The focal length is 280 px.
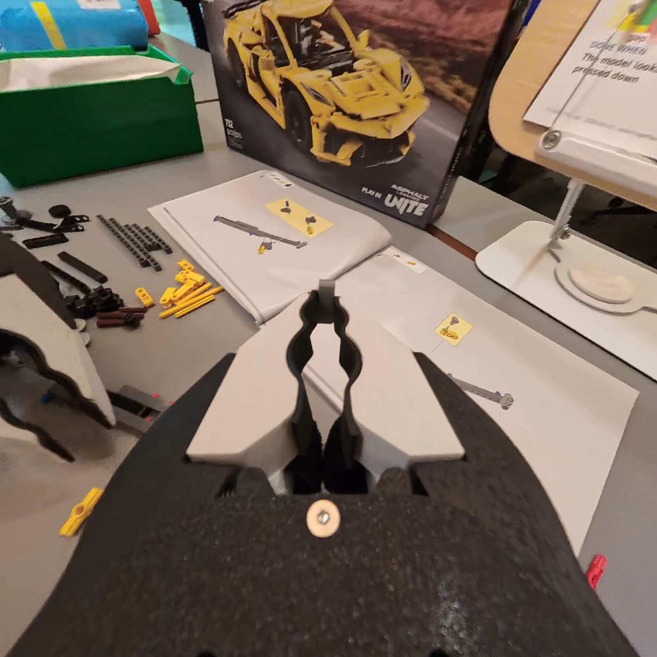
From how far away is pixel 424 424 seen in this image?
71 mm

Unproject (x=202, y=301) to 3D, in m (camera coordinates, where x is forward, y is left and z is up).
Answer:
(0.269, 0.123, 0.026)

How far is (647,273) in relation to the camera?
12.75 inches

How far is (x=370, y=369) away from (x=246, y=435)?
0.041 m

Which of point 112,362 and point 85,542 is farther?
point 112,362

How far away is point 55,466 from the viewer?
7.16 inches

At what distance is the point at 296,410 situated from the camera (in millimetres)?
75

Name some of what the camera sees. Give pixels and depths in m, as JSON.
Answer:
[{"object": "paper stand", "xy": [568, 284], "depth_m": 0.302}, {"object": "open instruction booklet", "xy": [480, 373], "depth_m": 0.235}, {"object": "assembly", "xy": [138, 401], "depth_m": 0.205}, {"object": "green bin", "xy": [96, 117], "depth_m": 0.370}]

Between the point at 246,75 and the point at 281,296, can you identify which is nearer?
the point at 281,296

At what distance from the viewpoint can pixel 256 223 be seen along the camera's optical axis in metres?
0.354

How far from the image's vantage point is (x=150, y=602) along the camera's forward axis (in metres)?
0.041

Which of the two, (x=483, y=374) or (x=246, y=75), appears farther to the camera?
(x=246, y=75)

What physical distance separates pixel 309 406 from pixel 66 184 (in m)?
0.480

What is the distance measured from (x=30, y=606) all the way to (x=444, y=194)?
48.2 centimetres

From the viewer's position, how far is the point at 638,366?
247 millimetres

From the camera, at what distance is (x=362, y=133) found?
335 mm

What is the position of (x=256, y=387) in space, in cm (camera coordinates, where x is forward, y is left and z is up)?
(8.2, 2.1, -1.7)

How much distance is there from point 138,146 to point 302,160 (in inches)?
9.92
